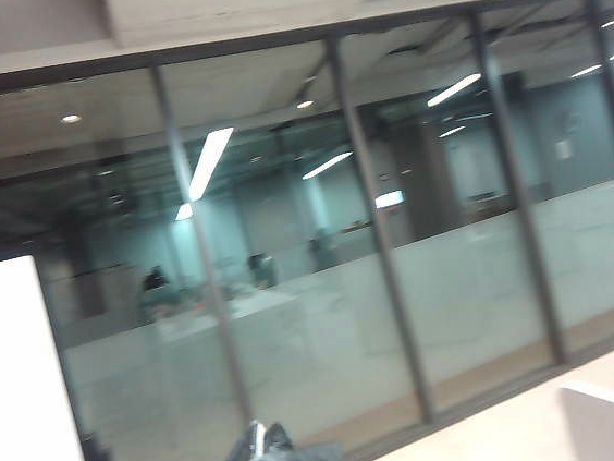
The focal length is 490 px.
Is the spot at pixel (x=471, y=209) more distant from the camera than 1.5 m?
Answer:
Yes
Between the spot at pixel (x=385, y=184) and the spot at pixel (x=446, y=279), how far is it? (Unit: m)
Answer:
0.73
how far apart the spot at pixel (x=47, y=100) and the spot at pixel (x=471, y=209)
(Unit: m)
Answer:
2.70
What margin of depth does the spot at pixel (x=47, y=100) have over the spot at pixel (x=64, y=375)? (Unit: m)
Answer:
1.73
